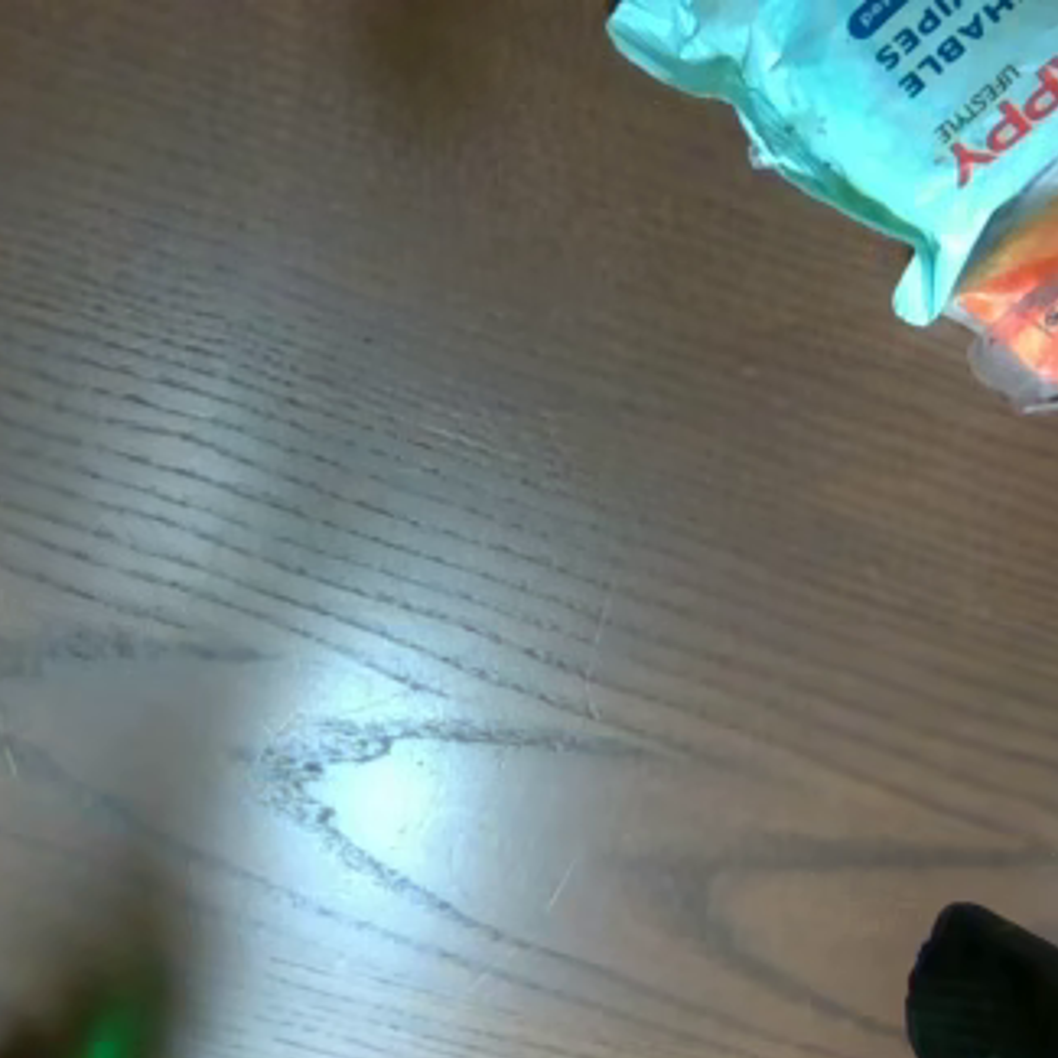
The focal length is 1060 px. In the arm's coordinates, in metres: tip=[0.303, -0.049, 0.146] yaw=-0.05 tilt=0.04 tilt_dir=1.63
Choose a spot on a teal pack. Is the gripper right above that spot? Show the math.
Teal pack: at (909, 99)
Going straight down, the gripper lands at: (406, 451)
Offset right in the image ≈ 0.081 m
Offset up in the image ≈ 0.074 m
Image right, in the arm's axes = (cos(yaw), sin(yaw)) = (cos(-0.05), sin(-0.05)) = (0.999, -0.050)
Image up, in the arm's axes = (-sin(yaw), cos(yaw)) = (0.050, 0.999)
Move = offset right × image right + offset up × image up = 0.081 × (0.999, -0.050) + 0.074 × (0.050, 0.999) = (0.085, 0.070) m
Goal = tip + move = (0.303, -0.049) + (0.085, 0.070) = (0.388, 0.021) m
Length of the move = √(0.085² + 0.070²) = 0.110 m
Lined up (within 0.02 m)? 0.110 ≥ 0.02, so no
